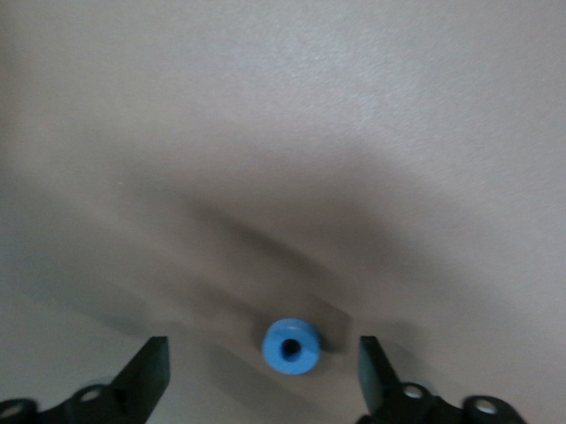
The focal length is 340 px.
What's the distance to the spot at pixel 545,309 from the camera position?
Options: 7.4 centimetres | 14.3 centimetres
14.3 centimetres
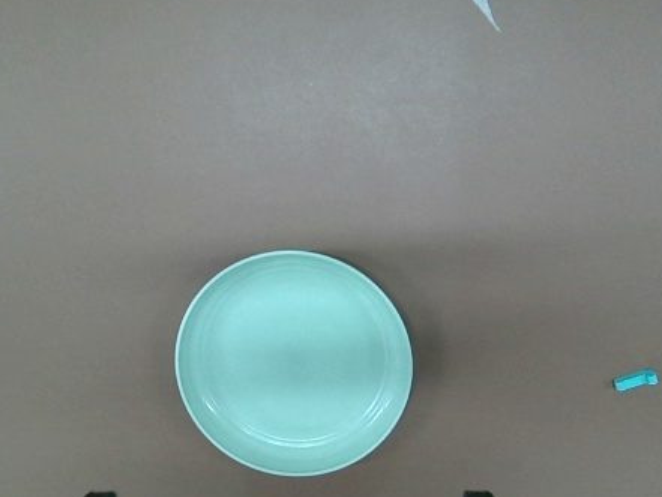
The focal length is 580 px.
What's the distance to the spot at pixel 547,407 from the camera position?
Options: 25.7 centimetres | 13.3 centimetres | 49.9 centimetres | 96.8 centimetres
49.9 centimetres
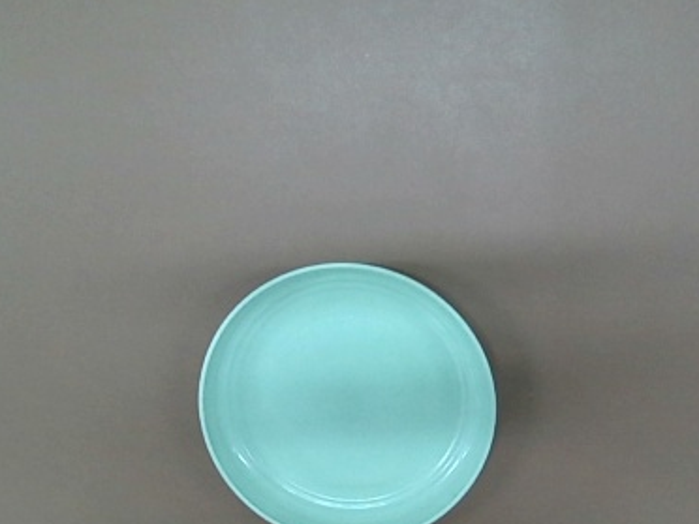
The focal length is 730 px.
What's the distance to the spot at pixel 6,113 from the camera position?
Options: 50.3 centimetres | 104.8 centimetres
50.3 centimetres
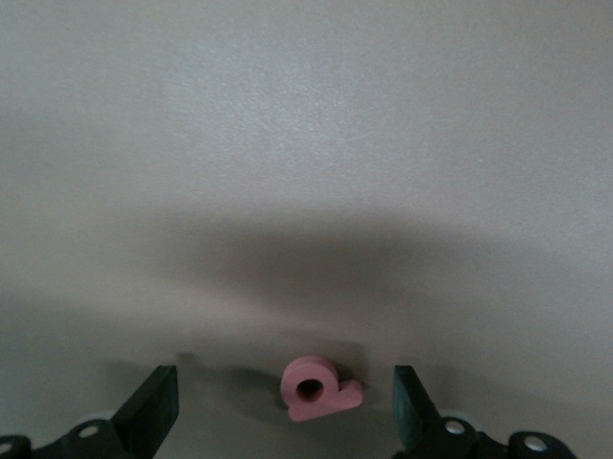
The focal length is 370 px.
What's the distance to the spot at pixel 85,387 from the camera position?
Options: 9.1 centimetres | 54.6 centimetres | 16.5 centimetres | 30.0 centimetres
16.5 centimetres
